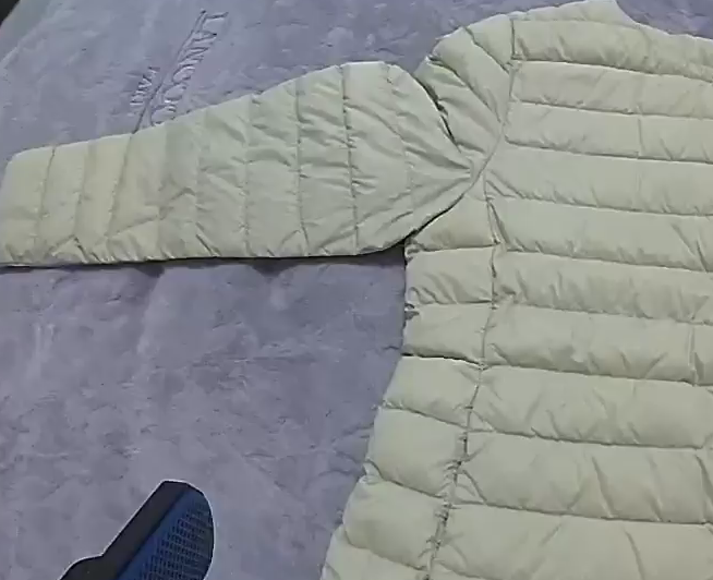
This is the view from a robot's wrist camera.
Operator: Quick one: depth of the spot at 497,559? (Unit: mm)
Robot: The spot at 497,559 sits about 318 mm away.
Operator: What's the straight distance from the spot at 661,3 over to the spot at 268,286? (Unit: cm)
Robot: ~41.0 cm
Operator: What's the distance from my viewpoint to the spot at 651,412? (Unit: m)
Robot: 0.340 m.
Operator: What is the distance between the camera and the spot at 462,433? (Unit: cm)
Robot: Looks like 36.0 cm.
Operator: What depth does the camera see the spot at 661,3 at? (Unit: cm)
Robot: Somewhere near 50.9 cm.
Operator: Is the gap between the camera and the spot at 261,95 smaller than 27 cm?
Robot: No.
